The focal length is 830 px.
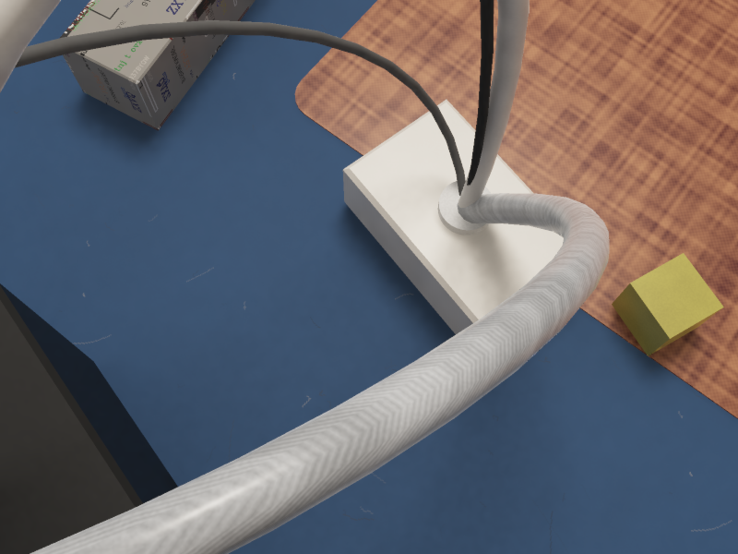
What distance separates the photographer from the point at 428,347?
0.36 m

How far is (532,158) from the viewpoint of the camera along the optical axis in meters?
0.39

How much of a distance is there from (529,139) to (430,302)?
3.79 inches

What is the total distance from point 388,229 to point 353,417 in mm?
221

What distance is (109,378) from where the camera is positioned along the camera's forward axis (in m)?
0.35

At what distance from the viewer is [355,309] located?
1.191 ft

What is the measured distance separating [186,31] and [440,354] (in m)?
0.11

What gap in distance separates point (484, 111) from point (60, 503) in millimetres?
169

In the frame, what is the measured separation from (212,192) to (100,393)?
0.12 m

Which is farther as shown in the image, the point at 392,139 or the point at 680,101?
the point at 680,101

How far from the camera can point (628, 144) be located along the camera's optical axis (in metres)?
0.39

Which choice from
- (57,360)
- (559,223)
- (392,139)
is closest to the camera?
(559,223)

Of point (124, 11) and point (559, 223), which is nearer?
point (559, 223)

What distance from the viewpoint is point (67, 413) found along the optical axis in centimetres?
24.2

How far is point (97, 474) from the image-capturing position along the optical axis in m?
0.24

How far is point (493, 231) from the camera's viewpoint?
337mm

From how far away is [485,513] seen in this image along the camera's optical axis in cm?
33.3

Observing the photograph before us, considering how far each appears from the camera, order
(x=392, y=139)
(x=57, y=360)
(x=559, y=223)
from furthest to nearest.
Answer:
(x=392, y=139) > (x=57, y=360) > (x=559, y=223)

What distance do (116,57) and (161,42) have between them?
0.02m

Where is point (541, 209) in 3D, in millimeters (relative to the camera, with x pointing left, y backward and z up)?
(-56, -269, 22)

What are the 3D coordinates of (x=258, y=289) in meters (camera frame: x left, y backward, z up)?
(0.049, -0.366, -0.005)

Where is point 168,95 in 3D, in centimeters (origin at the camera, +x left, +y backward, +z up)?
(9.3, -38.5, 8.4)
